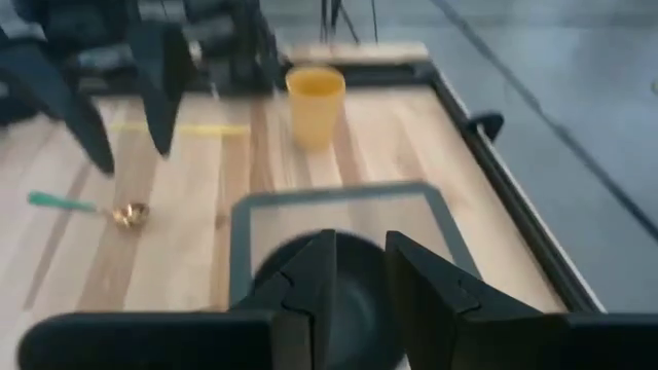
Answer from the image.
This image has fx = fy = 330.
Sliding the green handle straight sideways in the image until it meets the yellow cup, which direction would it travel: right or left?
Options: right | left
-> right
If the green handle were pushed directly away from the centre of the photo, which way would it move in the image, right or left?
Options: left | right
-> left
